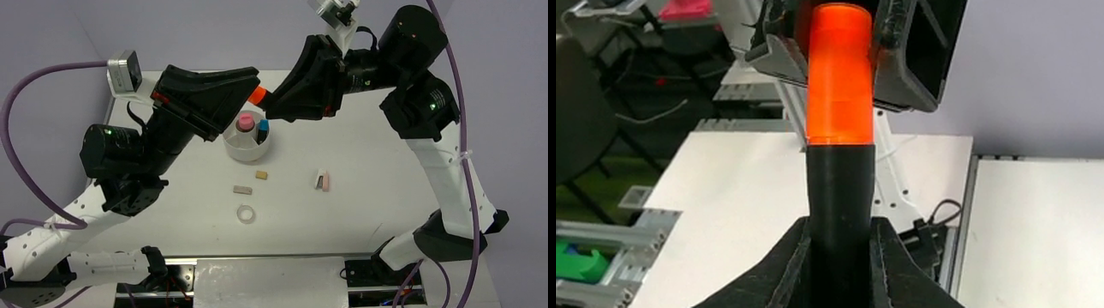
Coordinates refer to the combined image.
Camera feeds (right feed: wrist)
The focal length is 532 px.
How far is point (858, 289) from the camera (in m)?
0.125
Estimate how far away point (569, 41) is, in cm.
164.4
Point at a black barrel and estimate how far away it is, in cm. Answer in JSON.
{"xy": [841, 299], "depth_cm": 12.4}
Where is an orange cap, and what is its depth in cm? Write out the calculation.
Position in the image: (838, 76)
Edge pixels: (808, 73), (872, 75)
Apparent size = sqrt((872 - 808)^2 + (75 - 73)^2) = 64 px
Real size: about 1.5 cm
Depth = focal length * real size / apparent size = 532 * 1.5 / 64 = 12.5 cm
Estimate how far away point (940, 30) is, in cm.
17.1
